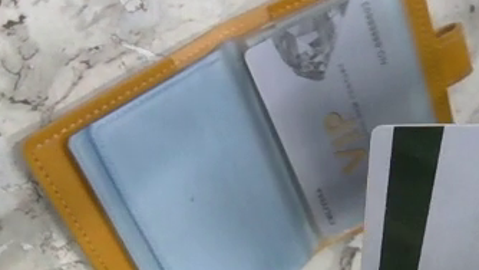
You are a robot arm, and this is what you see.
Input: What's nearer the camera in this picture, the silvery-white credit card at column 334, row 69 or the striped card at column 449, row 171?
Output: the striped card
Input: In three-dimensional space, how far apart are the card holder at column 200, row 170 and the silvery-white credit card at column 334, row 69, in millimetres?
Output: approximately 63 mm
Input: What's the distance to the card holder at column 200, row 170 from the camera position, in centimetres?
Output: approximately 21.7 cm
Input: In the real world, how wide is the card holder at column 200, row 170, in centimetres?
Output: approximately 9.7 cm
